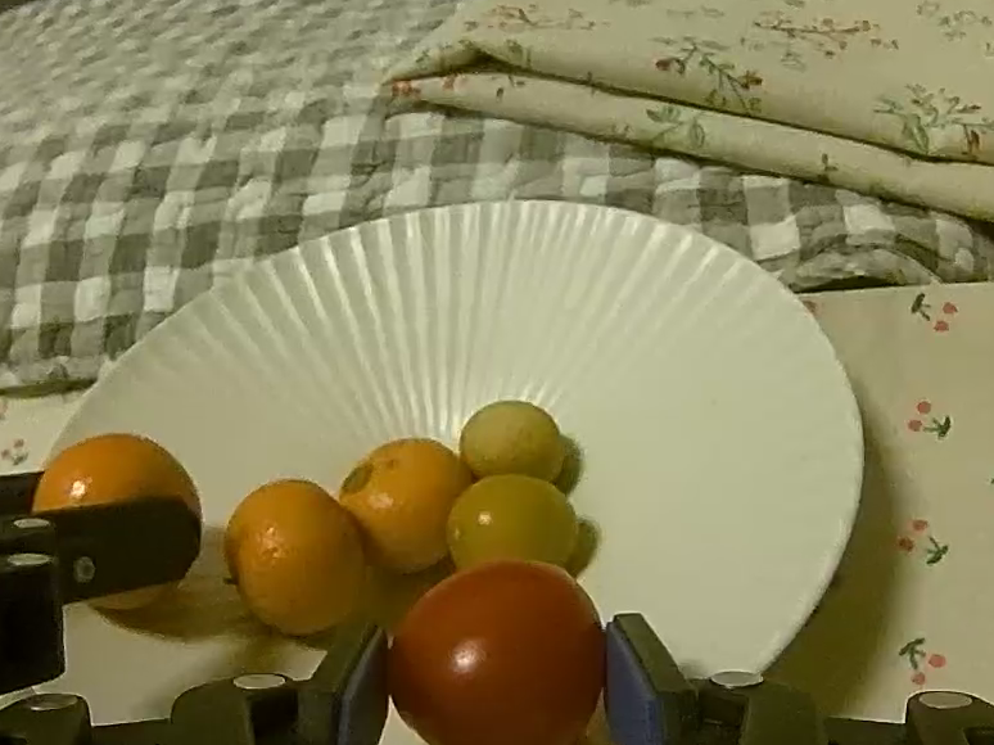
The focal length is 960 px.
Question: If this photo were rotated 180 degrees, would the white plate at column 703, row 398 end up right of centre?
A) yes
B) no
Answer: B

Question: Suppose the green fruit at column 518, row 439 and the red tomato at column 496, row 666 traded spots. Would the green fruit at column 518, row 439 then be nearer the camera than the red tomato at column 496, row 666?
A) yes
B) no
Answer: A

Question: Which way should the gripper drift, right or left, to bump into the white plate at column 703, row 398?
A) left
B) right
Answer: B

